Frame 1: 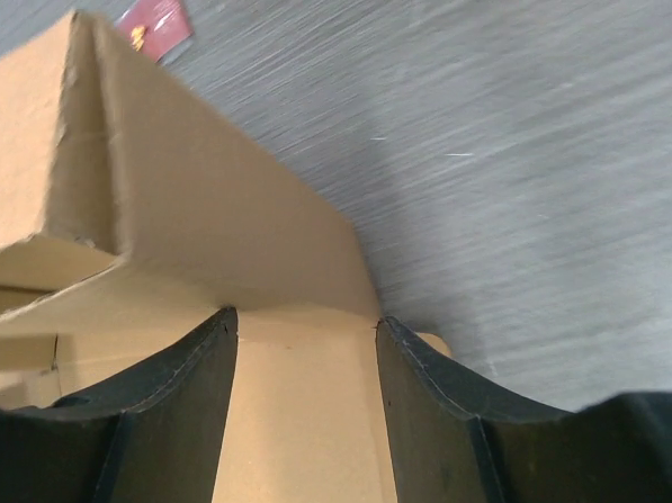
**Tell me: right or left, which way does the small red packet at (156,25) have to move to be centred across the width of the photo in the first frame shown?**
right

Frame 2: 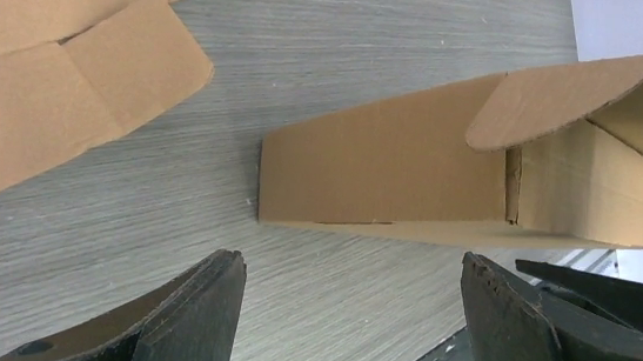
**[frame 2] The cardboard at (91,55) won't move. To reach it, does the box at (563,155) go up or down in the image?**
up

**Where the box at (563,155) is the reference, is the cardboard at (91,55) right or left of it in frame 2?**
left

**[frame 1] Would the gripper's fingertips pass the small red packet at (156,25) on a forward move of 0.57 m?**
yes

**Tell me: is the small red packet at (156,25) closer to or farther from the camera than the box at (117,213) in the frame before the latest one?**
farther

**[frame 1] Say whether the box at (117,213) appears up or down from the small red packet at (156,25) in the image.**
down

